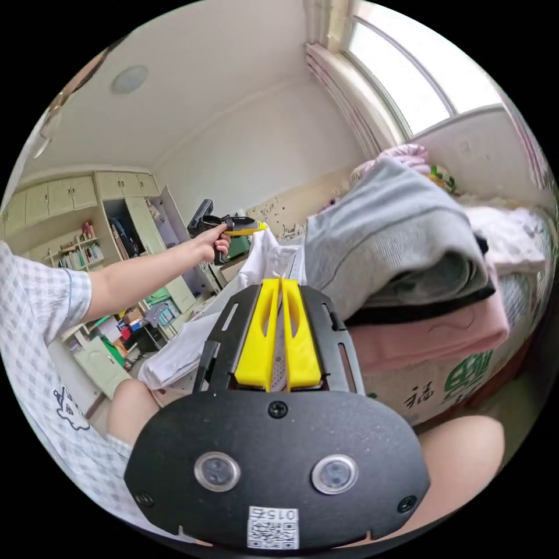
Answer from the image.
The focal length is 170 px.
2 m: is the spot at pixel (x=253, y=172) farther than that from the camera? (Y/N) Y
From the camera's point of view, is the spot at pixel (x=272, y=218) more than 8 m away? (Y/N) N
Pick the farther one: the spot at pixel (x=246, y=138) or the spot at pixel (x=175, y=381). spot at pixel (x=246, y=138)
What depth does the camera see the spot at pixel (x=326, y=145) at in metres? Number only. 2.7
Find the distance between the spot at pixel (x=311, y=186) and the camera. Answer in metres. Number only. 3.1
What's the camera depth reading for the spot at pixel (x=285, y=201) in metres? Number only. 3.3
